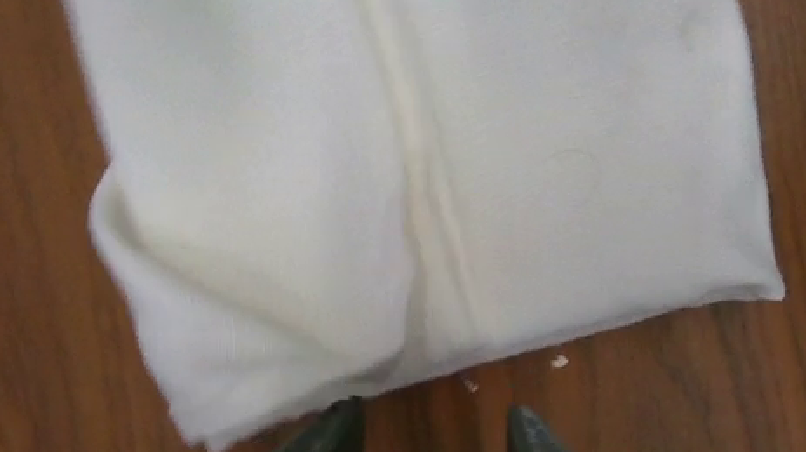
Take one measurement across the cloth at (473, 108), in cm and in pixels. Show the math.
Actual size ≈ 17.1 cm
Edges: (107, 172), (748, 61)
Size in pixels = √((748 - 107)² + (172 - 61)²) = 651 px
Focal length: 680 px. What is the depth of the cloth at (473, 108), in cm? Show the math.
Distance from the camera = focal length × actual size / size in pixels = 680 × 17.1 / 651 = 17.9 cm
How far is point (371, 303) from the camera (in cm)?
18.1
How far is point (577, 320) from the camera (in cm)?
18.2
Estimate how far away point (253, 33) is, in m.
0.173
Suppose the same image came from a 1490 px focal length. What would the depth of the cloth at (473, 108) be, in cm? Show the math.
Distance from the camera = focal length × actual size / size in pixels = 1490 × 17.1 / 651 = 39.1 cm
